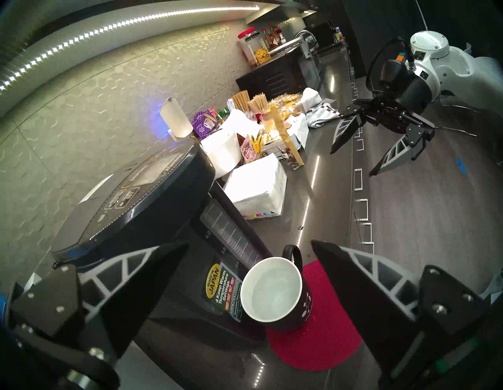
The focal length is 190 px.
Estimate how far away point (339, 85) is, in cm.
108.9
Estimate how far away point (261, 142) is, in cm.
71.5
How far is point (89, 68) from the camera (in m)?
0.487
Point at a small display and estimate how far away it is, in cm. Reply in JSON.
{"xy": [163, 164], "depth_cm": 17.2}
